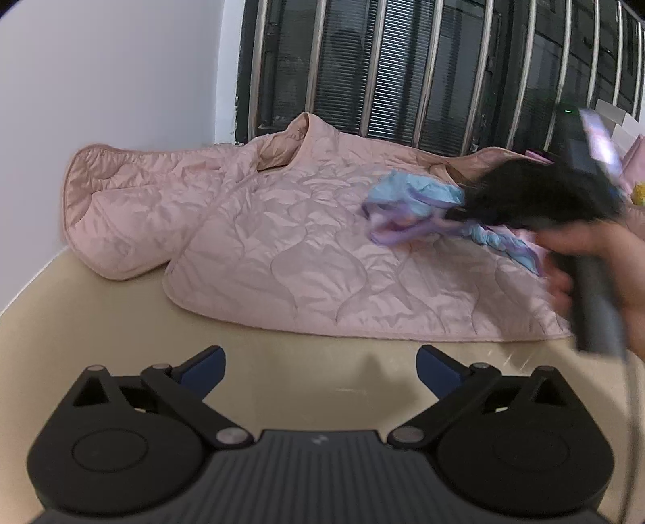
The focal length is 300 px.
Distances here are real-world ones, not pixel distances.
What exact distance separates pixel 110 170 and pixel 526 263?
588 millimetres

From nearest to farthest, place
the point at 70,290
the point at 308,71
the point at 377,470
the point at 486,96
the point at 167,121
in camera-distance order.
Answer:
1. the point at 377,470
2. the point at 70,290
3. the point at 167,121
4. the point at 308,71
5. the point at 486,96

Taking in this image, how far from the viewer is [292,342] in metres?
0.21

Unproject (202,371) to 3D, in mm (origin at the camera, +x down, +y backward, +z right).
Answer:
(40, -113, -49)

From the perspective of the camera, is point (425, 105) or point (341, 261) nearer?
point (341, 261)

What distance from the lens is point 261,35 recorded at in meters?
0.52

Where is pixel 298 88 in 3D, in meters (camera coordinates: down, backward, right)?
(-0.444, -0.624, -0.055)

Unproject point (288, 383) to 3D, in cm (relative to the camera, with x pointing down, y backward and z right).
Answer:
(7.0, -18.5, -2.1)

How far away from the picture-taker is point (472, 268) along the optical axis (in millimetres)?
315

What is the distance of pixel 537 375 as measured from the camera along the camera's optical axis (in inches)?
2.94

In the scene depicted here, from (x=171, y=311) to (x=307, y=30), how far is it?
679mm

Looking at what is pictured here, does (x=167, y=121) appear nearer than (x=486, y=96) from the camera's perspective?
Yes

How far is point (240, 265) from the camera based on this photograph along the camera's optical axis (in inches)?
10.53

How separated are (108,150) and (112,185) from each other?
0.168 ft

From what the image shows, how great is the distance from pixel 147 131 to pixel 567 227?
1.921 feet

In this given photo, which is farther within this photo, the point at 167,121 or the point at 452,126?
the point at 452,126

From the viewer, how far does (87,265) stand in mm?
252

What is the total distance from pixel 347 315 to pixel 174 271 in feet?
0.52

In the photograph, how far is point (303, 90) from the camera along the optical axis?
62.7 cm

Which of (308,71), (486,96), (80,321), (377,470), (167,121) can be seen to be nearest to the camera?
(377,470)

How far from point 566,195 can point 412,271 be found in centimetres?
18.1

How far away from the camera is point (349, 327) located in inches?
8.75

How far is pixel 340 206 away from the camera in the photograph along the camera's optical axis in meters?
0.41
